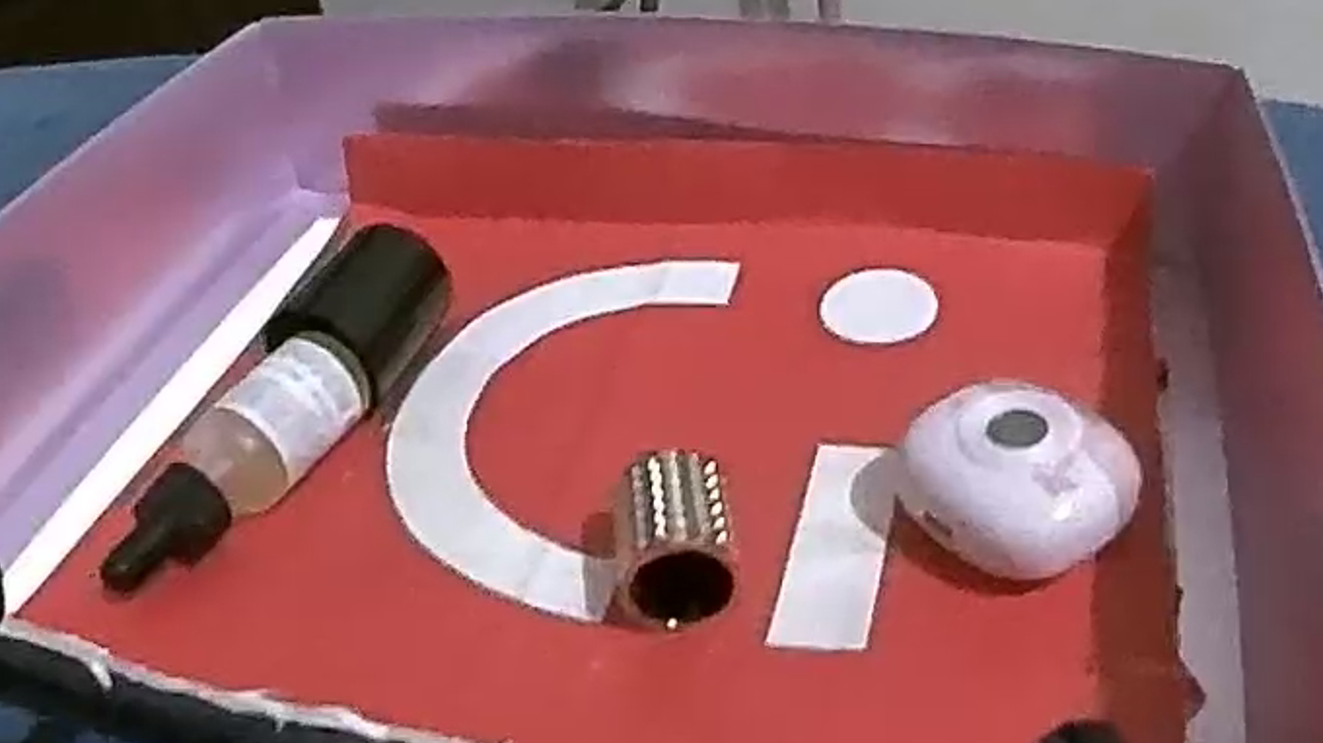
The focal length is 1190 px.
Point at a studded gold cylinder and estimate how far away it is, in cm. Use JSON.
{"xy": [674, 526], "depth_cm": 23.6}
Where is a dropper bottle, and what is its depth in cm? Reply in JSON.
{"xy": [370, 306], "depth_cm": 30.4}
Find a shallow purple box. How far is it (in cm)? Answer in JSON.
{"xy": [47, 358], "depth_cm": 31.6}
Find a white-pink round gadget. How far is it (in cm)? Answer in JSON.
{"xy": [1020, 481], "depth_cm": 22.8}
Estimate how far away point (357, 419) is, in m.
0.302
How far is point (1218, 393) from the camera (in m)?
0.268
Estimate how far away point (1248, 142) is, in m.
0.262
